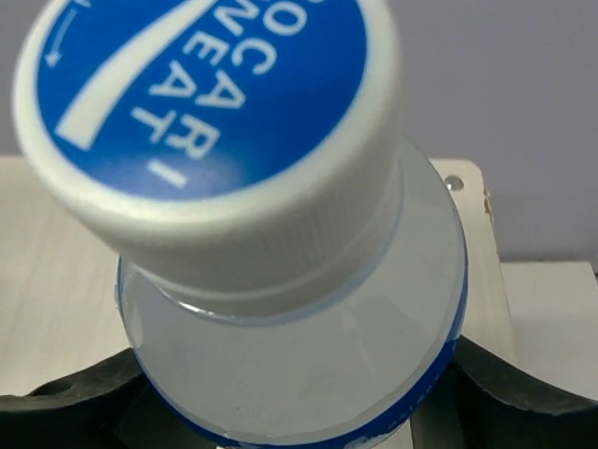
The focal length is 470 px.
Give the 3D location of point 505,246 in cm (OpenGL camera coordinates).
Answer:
(27.8, -2.9, -61.6)

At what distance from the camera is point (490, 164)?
48.1 cm

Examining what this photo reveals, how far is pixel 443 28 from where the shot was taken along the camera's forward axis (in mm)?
354

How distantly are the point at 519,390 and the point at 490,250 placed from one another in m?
0.25

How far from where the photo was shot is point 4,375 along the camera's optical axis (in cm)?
23.6

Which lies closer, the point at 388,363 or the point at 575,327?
the point at 388,363

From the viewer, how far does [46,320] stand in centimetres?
25.1

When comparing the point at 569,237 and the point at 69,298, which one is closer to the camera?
the point at 69,298

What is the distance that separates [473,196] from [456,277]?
0.21 metres

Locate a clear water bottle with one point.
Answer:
[300,319]

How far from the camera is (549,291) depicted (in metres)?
0.61

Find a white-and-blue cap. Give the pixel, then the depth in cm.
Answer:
(199, 115), 5.4 cm

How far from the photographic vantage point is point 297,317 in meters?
0.08

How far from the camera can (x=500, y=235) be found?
59.2cm

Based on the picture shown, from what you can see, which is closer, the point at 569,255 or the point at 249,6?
the point at 249,6

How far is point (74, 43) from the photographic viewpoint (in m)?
0.06

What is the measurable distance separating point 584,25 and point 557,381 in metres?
0.41

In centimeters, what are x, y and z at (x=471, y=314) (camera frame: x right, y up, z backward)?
(9.1, -4.7, -23.9)

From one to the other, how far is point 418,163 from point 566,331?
60.4cm
